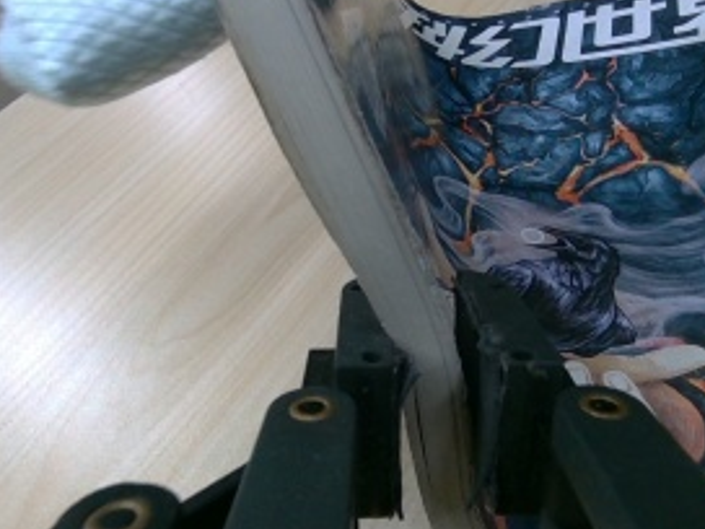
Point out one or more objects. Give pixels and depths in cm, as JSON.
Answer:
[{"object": "light wooden table", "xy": [89, 304], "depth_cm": 24.7}, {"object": "glossy paperback magazine", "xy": [659, 211], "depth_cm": 12.1}]

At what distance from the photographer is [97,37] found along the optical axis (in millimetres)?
93

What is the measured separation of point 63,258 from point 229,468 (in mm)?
164

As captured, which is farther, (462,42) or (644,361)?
(462,42)

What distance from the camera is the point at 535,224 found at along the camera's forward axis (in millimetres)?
118

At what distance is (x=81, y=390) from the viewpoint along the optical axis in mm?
213

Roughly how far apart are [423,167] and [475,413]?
0.233 feet

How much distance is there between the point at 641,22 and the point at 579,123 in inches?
1.43

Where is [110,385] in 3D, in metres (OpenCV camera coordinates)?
(-0.089, 0.044, 0.209)

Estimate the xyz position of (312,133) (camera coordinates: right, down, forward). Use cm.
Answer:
(-0.5, -1.6, 7.1)

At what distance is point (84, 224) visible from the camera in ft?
0.967

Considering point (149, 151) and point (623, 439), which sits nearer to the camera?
point (623, 439)

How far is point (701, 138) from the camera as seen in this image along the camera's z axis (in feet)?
0.407

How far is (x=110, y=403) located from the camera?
20.4 cm

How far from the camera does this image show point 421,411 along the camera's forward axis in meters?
0.084

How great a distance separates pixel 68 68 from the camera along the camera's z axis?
0.310 ft

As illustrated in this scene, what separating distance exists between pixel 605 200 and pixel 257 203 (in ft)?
0.537

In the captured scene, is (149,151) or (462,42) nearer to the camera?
(462,42)
